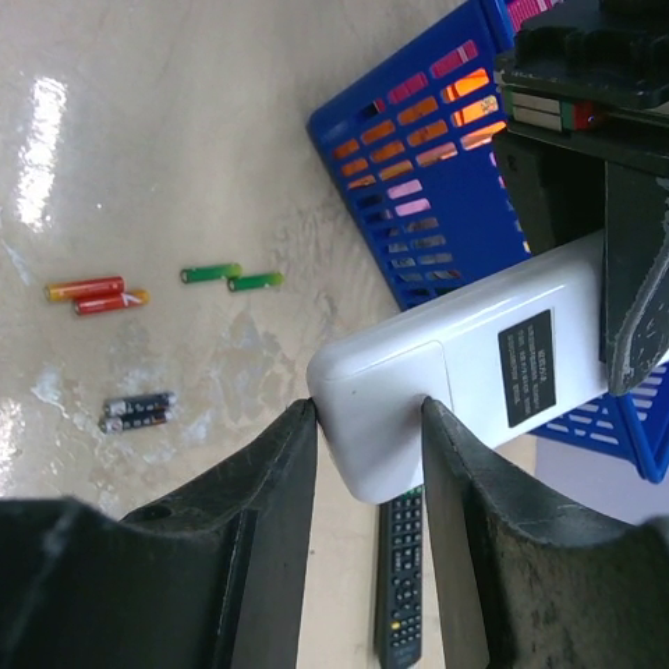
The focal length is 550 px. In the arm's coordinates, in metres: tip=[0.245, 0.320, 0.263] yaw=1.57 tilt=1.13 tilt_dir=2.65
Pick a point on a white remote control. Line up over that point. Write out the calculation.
White remote control: at (473, 363)
Spot straight below the gripper: (368, 408)
Offset right in the image ≈ 0.018 m
Offset up in the image ≈ 0.013 m
Image right, in the arm's axes = (cos(yaw), sin(yaw)) = (cos(1.57), sin(1.57)) = (0.001, 1.000)
Image up, in the arm's axes = (-sin(yaw), cos(yaw)) = (-1.000, 0.001)
Move = offset right × image right + offset up × image up = 0.018 × (0.001, 1.000) + 0.013 × (-1.000, 0.001) = (-0.013, 0.018) m
Goal = tip + move = (0.245, 0.320) + (-0.013, 0.018) = (0.232, 0.338) m
Distance to move = √((-0.013)² + 0.018²) = 0.022 m
Already lined up (within 0.02 m)? 0.022 ≥ 0.02, so no
